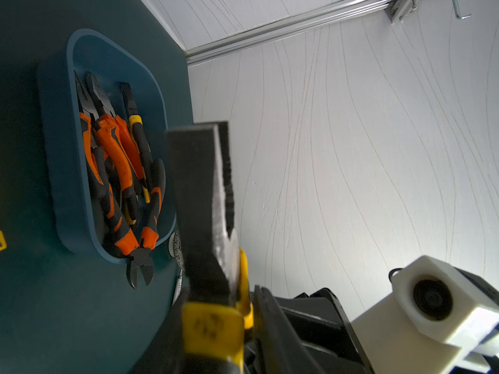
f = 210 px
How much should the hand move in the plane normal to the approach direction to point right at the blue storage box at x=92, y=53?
7.2 in to the left and 4.1 in up to line up with the blue storage box.

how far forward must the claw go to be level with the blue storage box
Around 10.4 in forward.

